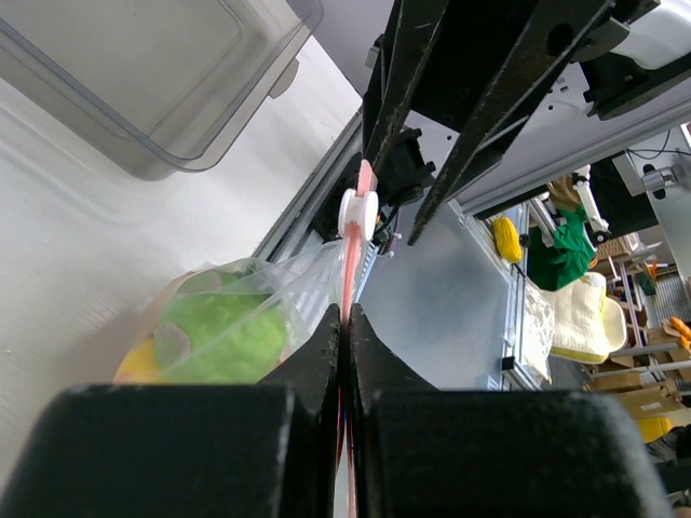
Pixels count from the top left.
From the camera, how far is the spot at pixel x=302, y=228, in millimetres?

551 mm

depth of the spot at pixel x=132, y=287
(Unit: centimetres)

37.3 cm

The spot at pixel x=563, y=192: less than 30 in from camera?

no

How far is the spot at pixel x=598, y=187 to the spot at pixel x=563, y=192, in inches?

4.1 in

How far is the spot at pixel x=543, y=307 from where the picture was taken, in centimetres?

133.6 cm

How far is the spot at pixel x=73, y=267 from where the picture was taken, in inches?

13.6 in

